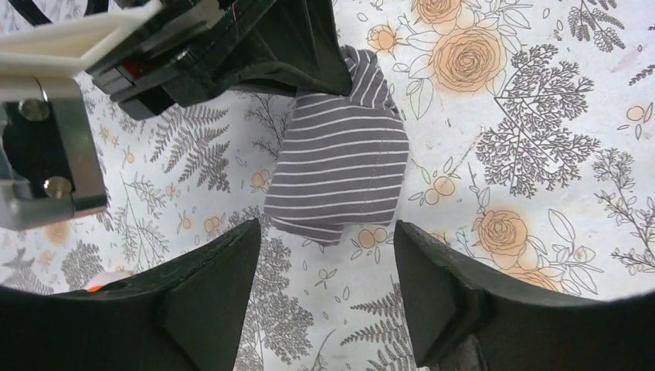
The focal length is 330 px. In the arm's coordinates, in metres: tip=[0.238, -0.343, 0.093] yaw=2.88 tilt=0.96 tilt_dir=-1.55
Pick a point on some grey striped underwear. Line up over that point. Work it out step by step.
Grey striped underwear: at (344, 151)
Spot straight below the gripper: (360, 222)
Gap right in the picture ~ -0.005 m
Gap up in the picture ~ 0.042 m
Picture right, in the arm's axes = (cos(yaw), sin(yaw)) = (cos(2.88), sin(2.88)) = (-0.966, 0.259)
Picture up, in the arm's axes = (-sin(yaw), cos(yaw)) = (-0.259, -0.966)
Move = gap right * picture right + gap up * picture up = -0.005 * (-0.966, 0.259) + 0.042 * (-0.259, -0.966) = (-0.006, -0.042) m
Goal = tip + move = (0.238, -0.343) + (-0.006, -0.042) = (0.232, -0.385) m
Length of the move = sqrt((-0.006)**2 + (-0.042)**2) = 0.042 m
Lined up to begin with (within 0.02 m)? 0.042 >= 0.02, so no
